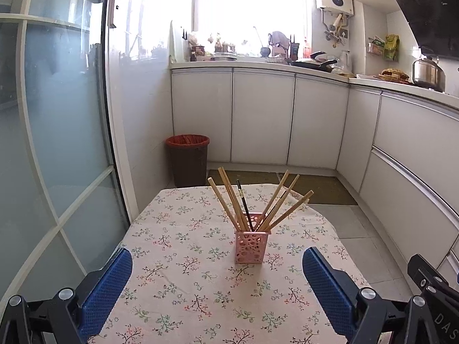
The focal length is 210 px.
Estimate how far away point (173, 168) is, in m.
1.276
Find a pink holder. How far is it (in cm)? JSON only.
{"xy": [251, 247], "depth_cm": 45.3}
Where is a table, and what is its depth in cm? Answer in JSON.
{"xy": [184, 313], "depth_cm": 35.8}
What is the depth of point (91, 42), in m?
0.325
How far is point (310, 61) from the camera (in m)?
1.225
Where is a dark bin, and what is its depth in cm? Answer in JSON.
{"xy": [187, 160], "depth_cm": 120.1}
